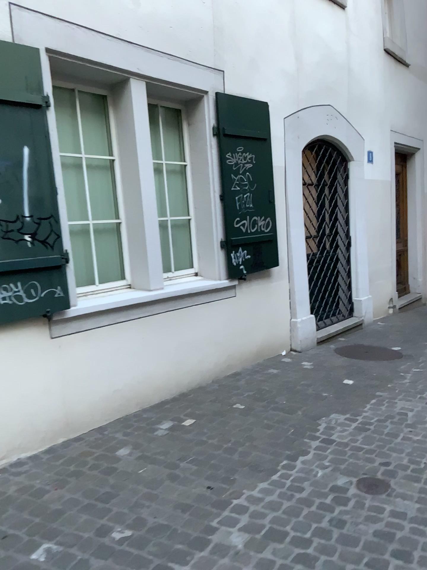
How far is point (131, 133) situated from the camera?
3734mm

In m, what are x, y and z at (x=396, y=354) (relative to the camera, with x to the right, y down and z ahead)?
(1.90, 0.78, 4.93)

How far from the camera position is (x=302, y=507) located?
7.54ft

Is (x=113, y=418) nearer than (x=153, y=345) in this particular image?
Yes

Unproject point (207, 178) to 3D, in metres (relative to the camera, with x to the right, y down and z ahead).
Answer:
(-0.05, -0.92, 4.34)

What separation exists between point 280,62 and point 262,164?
1.14m

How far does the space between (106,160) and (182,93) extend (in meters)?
0.98

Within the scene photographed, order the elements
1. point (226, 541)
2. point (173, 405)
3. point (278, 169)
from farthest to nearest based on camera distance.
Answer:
point (278, 169), point (173, 405), point (226, 541)

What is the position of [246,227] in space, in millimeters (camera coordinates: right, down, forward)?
(335, -503, 4625)

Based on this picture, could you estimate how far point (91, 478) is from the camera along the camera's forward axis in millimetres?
2639

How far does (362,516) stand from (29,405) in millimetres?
2047

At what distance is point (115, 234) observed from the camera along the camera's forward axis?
3.94m

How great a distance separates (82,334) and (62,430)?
0.65 m

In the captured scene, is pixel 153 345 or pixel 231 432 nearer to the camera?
pixel 231 432

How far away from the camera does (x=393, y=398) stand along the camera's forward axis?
3.68 meters

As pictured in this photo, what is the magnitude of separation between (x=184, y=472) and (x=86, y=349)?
3.78 feet

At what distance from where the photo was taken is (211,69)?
4.24 m

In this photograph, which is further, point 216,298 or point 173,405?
point 216,298

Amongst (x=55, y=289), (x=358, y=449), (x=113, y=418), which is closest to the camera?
(x=358, y=449)

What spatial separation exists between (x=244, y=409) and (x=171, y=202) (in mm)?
1979

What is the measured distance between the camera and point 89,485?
2570 mm

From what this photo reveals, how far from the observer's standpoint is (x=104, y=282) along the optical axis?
3.89 m

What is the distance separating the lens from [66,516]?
7.54ft
